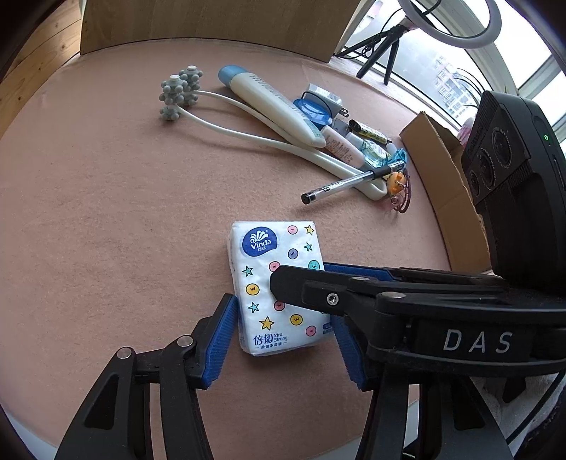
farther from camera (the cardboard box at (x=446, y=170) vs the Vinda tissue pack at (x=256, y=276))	cardboard box
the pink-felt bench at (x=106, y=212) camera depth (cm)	11.8
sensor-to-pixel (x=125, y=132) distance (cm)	14.2
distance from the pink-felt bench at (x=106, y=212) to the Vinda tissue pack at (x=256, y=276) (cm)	12.0
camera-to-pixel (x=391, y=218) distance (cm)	21.2
